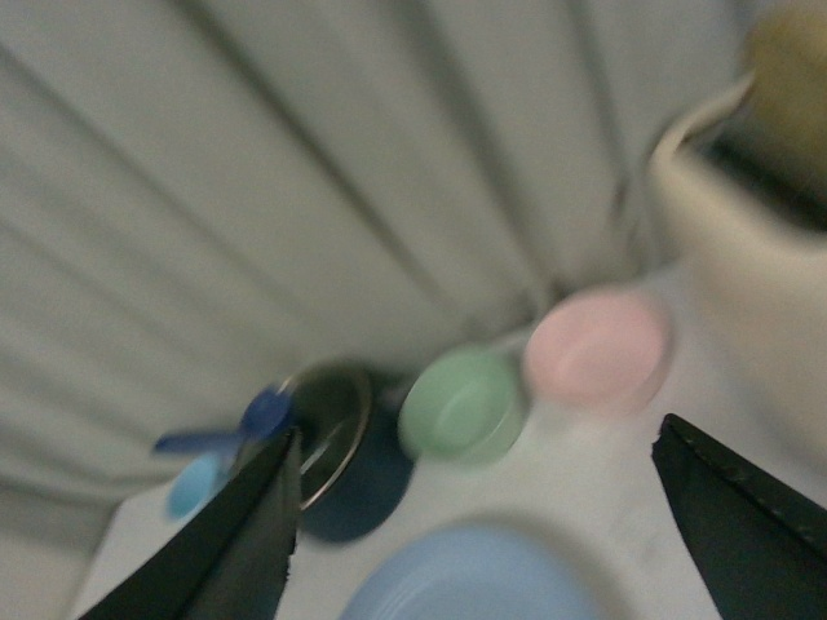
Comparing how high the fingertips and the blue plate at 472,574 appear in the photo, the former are higher.
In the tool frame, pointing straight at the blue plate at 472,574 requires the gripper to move down.
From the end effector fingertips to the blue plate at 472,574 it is 0.35 m.
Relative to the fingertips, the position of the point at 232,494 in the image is lower.
